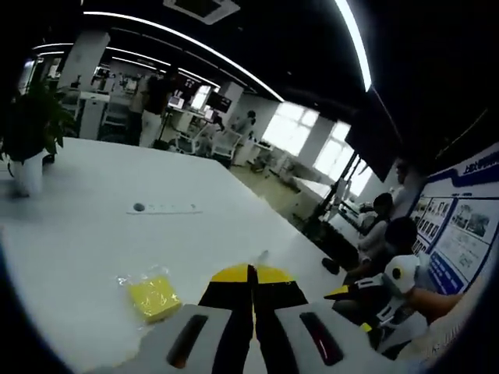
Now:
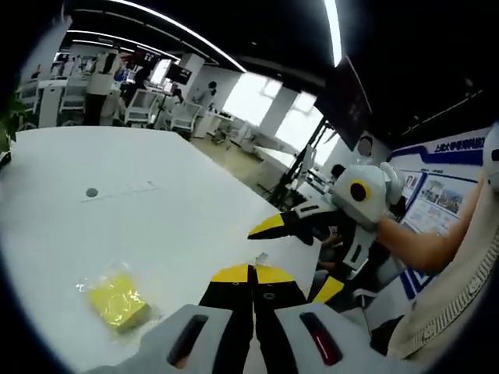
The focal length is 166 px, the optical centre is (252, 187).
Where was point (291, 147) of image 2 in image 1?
[328, 178]
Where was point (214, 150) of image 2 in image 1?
[253, 179]
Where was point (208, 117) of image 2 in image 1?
[248, 145]
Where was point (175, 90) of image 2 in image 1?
[215, 118]
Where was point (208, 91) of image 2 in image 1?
[248, 120]
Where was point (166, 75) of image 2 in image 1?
[206, 102]
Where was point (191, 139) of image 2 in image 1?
[231, 166]
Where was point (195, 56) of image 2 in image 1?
[234, 84]
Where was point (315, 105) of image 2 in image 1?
[346, 140]
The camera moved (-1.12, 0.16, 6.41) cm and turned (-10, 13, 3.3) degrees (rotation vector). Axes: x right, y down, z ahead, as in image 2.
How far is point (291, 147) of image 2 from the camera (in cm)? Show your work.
Match in image 1: (328, 178)
Lens distortion: too large to triangulate
Estimated depth ≈ 462.9 cm
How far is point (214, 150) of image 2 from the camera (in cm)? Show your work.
Match in image 1: (253, 179)
Lens distortion: small
Corrected for the turn = (253, 179) rotated by (10, -13, -3.3) degrees = (213, 150)
Parallax in x = 213 − 214 = -1 px, too small to triangulate
Estimated depth ≈ 387.0 cm
